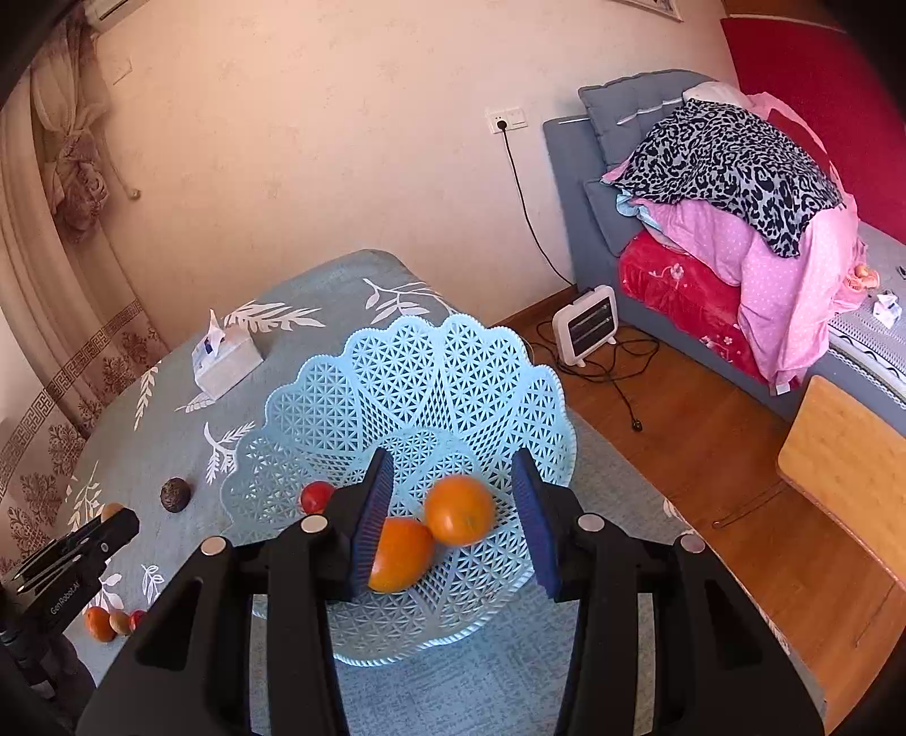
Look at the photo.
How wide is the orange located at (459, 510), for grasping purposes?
1.4 inches wide.

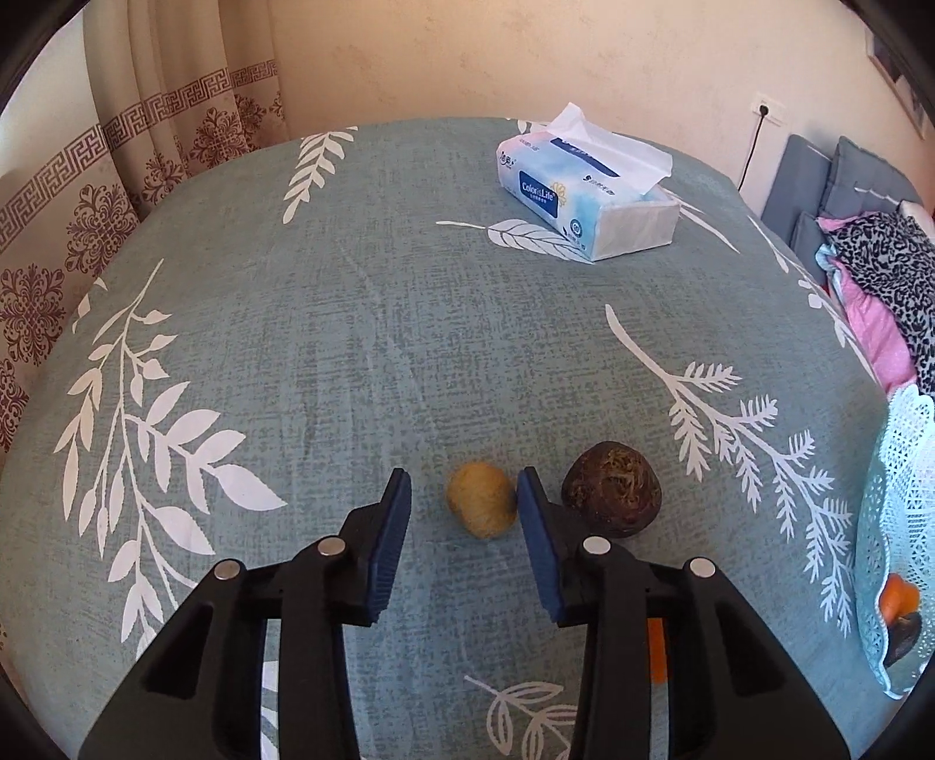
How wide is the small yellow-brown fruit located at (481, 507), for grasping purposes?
0.9 inches wide.

